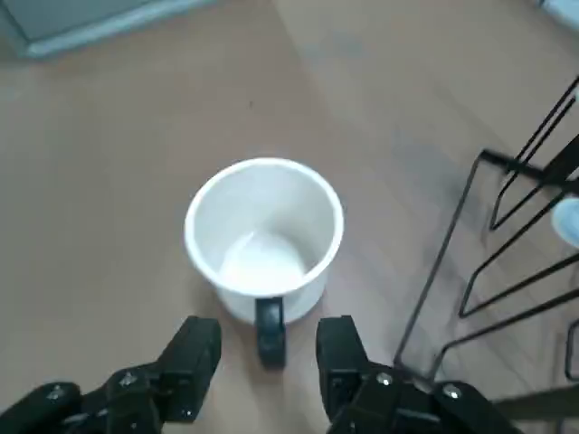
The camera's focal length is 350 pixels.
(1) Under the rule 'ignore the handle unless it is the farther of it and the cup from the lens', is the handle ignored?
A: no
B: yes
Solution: B
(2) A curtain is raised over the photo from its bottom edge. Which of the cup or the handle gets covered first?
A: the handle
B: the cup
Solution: A
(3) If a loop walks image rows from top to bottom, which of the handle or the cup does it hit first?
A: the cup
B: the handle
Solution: A
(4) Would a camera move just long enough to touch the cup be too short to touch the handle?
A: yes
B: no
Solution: B
